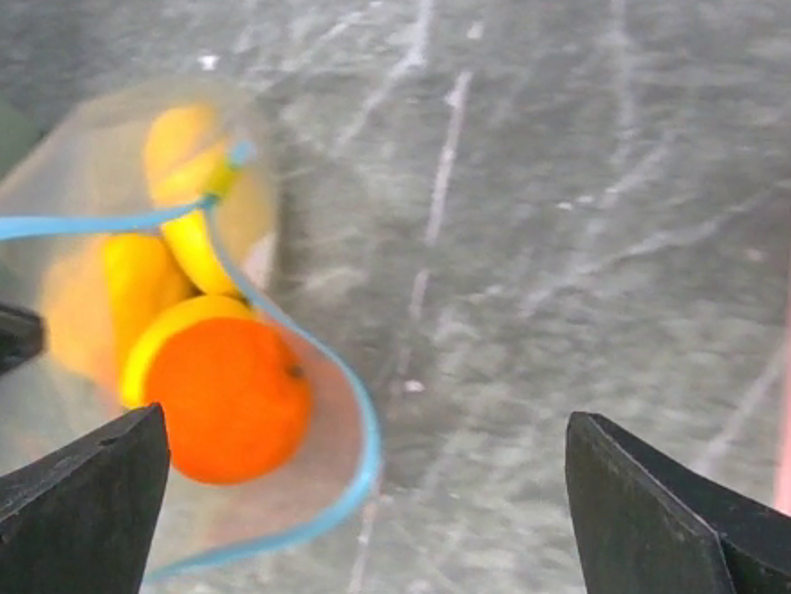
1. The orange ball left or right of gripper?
left
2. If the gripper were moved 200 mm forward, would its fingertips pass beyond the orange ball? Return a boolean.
true
